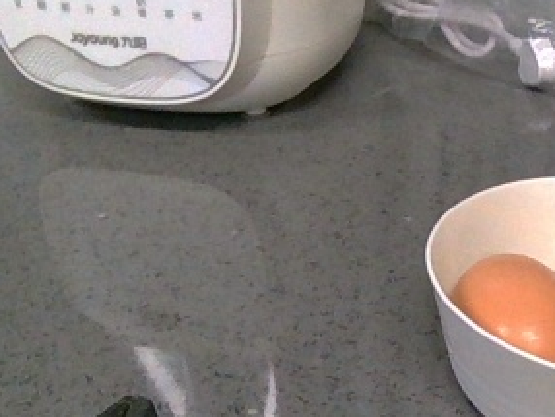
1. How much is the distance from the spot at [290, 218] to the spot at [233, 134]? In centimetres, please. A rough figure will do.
approximately 11 centimetres
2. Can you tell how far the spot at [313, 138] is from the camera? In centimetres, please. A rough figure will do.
approximately 45 centimetres
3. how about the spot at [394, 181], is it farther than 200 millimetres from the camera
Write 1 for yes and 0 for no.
1
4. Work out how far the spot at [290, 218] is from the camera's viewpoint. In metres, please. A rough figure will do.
approximately 0.37 metres
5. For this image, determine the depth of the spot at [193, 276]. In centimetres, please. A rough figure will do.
approximately 33 centimetres
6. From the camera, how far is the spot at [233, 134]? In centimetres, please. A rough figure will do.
approximately 46 centimetres
